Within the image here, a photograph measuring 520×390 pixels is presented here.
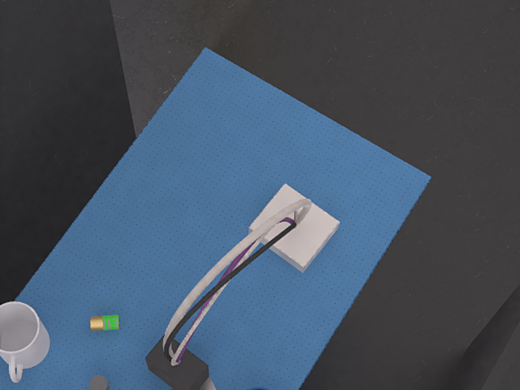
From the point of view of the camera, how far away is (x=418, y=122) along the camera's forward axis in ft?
9.908

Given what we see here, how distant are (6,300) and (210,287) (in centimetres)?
88.1

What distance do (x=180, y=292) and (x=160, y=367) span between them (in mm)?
186

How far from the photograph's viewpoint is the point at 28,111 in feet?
7.243

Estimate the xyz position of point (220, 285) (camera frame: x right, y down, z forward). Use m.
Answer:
(-0.060, 0.138, 1.667)

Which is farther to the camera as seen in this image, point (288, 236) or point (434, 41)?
point (434, 41)

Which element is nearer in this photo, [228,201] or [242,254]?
[242,254]

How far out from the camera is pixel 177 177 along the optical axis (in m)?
2.066

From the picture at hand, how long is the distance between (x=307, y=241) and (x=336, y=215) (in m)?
0.095

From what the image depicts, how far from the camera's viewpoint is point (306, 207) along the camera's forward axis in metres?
1.912

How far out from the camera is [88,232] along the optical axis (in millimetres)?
2020

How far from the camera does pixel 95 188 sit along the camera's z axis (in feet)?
9.283

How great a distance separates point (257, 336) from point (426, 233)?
105.6 cm

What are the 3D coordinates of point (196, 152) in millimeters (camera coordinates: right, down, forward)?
(-122, -82, 2086)

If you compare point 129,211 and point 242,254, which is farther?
point 129,211

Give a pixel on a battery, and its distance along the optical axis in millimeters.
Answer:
(105, 322), 1930 millimeters

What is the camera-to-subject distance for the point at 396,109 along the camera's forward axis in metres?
3.033

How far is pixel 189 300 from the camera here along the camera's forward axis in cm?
169.0
